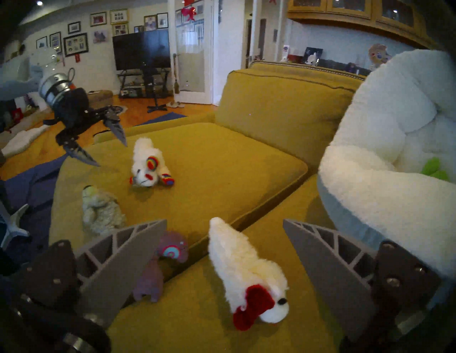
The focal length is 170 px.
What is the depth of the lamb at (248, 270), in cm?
21.9
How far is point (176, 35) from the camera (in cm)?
295.3
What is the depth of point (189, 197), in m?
0.38
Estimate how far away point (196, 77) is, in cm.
334.3
